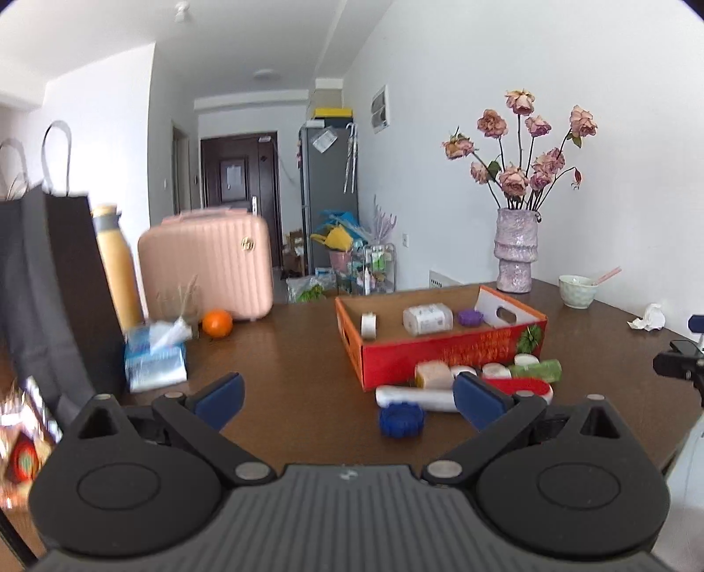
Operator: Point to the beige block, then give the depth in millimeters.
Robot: (434, 375), 410 mm
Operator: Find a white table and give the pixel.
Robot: Can't see any white table.
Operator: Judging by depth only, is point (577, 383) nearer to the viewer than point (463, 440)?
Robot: No.
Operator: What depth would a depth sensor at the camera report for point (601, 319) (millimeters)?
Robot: 608
